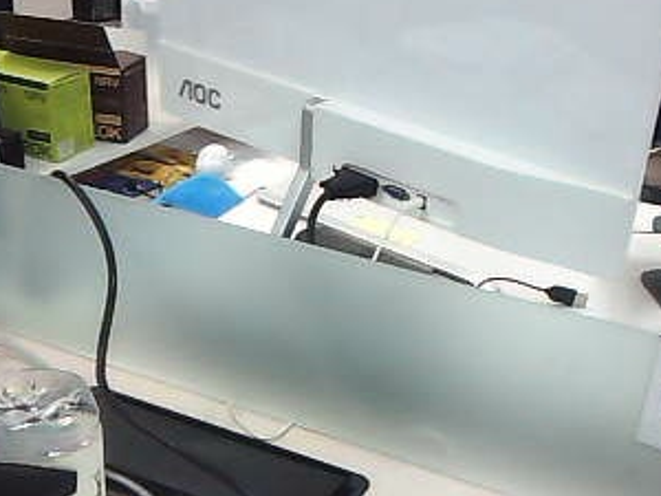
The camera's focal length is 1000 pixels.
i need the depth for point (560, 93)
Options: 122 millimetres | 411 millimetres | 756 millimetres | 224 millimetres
756 millimetres
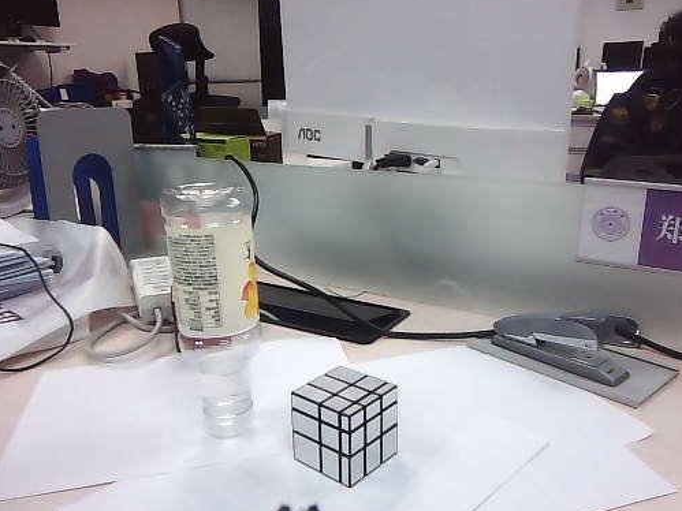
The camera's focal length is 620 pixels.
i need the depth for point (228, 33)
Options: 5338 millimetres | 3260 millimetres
5338 millimetres
